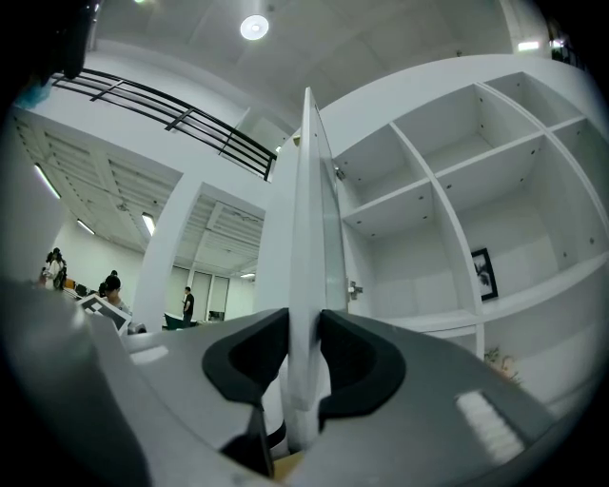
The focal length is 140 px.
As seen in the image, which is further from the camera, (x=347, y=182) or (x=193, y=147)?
(x=193, y=147)

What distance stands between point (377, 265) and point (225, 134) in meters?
2.501

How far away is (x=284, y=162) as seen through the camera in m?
1.809

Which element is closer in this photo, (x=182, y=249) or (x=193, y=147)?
(x=193, y=147)

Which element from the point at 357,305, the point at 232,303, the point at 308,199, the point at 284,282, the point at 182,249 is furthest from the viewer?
the point at 232,303

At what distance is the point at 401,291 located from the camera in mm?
434

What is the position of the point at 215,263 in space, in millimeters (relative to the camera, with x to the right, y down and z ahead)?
(-2872, 749, 4051)

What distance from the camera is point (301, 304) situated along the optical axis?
0.323 feet

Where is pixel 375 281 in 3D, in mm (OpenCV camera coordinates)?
(262, 156, 504)

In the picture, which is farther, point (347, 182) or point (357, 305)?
point (347, 182)

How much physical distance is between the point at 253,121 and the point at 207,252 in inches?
133.34

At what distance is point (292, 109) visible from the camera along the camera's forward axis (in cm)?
259.2

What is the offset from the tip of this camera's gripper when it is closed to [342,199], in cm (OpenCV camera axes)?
(13.2, -19.8, 38.1)

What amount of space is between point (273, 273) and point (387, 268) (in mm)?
863

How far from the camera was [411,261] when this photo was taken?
43.8 cm

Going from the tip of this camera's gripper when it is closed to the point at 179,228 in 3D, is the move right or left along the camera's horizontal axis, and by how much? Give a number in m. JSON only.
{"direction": "left", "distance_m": 1.043}

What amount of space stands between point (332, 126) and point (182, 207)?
5.099ft

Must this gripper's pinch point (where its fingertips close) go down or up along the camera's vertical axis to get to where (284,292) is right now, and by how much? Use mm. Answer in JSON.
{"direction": "down", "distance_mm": 302}

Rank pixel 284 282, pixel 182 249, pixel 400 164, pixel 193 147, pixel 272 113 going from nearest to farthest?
pixel 400 164 < pixel 284 282 < pixel 193 147 < pixel 272 113 < pixel 182 249

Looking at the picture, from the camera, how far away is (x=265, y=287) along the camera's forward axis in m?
1.147

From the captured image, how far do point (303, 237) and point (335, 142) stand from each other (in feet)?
3.903

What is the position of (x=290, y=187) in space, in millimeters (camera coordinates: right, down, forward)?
(-158, -525, 1378)

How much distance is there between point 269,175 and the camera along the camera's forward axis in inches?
83.24

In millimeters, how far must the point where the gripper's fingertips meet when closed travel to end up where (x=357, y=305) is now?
317

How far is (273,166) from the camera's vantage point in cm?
222.1

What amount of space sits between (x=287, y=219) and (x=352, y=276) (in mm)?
930

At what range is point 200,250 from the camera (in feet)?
10.314
